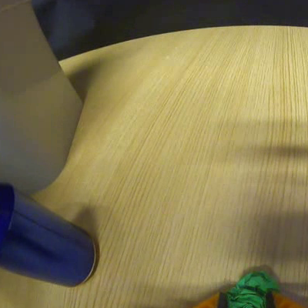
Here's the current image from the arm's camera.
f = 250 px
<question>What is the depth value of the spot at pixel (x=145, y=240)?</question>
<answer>About 230 mm from the camera.</answer>
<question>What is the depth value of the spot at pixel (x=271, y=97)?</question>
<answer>About 280 mm from the camera.</answer>
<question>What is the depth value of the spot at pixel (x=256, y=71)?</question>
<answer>About 326 mm from the camera.</answer>
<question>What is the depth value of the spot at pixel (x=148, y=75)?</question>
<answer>About 419 mm from the camera.</answer>
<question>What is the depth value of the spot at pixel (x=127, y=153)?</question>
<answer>About 310 mm from the camera.</answer>
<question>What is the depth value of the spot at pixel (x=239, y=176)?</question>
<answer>About 229 mm from the camera.</answer>
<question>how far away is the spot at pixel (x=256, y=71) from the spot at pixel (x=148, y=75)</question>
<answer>Somewhere around 182 mm.</answer>
